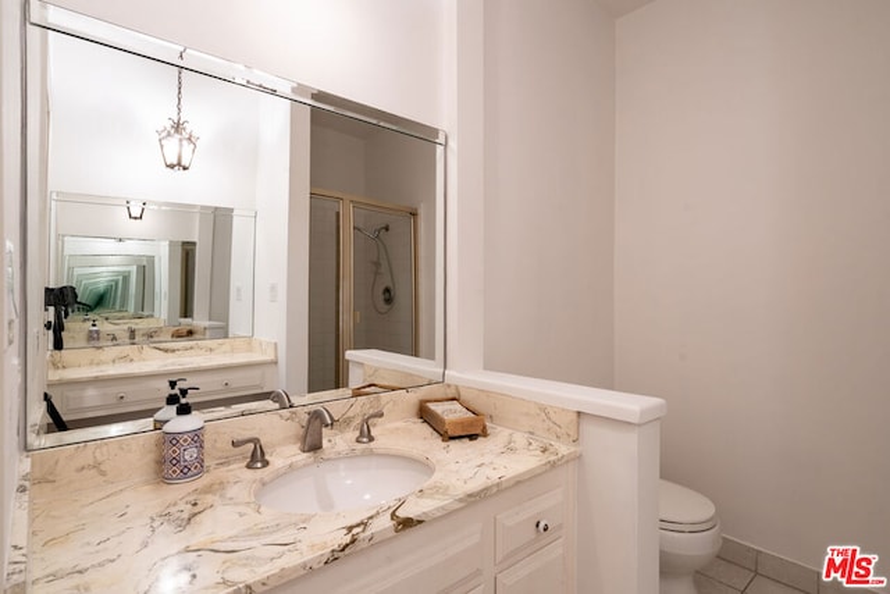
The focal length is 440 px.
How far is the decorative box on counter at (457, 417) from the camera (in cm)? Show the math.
Endpoints: (423, 420), (484, 417)
True span ≈ 18.8 cm
Span in pixels = √((484 - 423)² + (420 - 417)²) = 61 px
Distance from the camera = focal length × true span / span in pixels = 440 × 18.8 / 61 = 135.6 cm
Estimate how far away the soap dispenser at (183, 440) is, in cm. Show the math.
Endpoints: (181, 387), (183, 482)
True span ≈ 21.6 cm
Span in pixels = √((183 - 181)² + (482 - 387)²) = 95 px
Distance from the camera = focal length × true span / span in pixels = 440 × 21.6 / 95 = 100.0 cm
